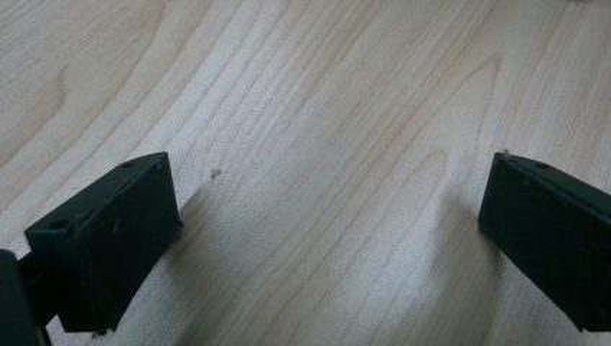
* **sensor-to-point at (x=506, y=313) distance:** 10.4 centimeters
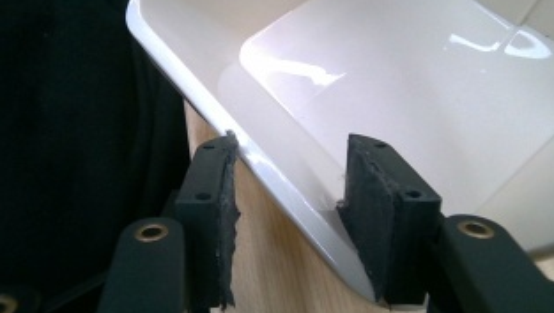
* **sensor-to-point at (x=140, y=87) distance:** 22.3 centimeters
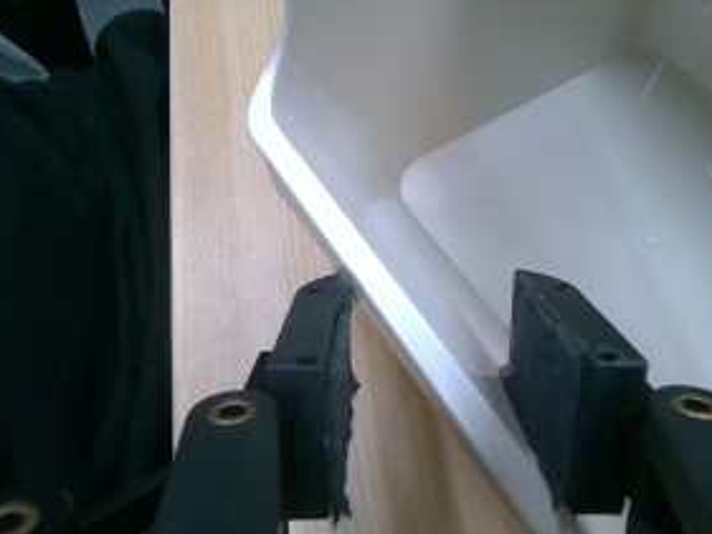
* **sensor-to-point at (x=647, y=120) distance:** 19.9 centimeters
